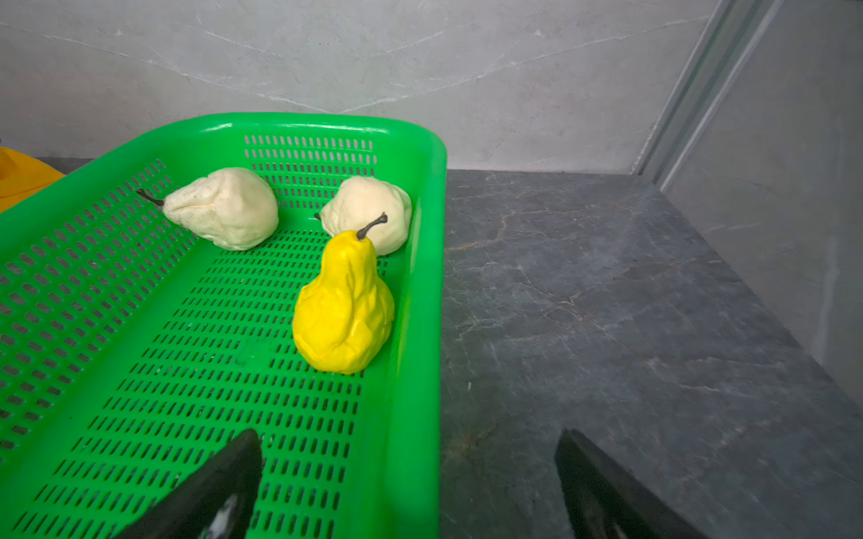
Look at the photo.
Question: How far apart sideways are the gripper tips and the green basket located at (x=151, y=360), and in what direction?
Answer: Left 19.3 cm

Question: Would moving the gripper 20 cm in its pointing direction leave it still before the green basket located at (x=151, y=360)? Write 1 for yes and 0 for no.
Answer: 0

